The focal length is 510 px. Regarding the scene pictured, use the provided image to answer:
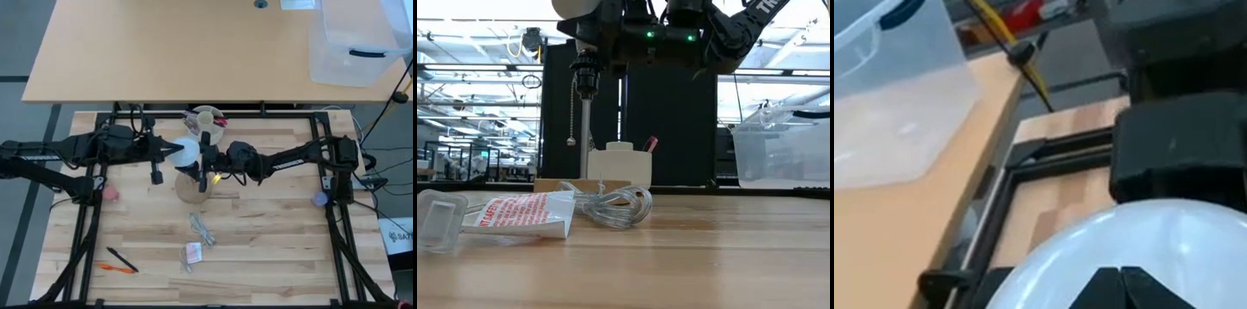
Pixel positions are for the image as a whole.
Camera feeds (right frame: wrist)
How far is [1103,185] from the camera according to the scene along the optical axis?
62.4 cm

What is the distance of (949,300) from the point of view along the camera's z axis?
1.692 ft

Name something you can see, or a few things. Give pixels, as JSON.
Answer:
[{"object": "dome", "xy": [1205, 270]}]

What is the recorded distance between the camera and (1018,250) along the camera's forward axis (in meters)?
0.597

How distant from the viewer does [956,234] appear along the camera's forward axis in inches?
24.48

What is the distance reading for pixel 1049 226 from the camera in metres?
0.606

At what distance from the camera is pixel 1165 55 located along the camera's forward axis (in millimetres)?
197

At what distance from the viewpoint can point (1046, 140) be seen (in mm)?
723
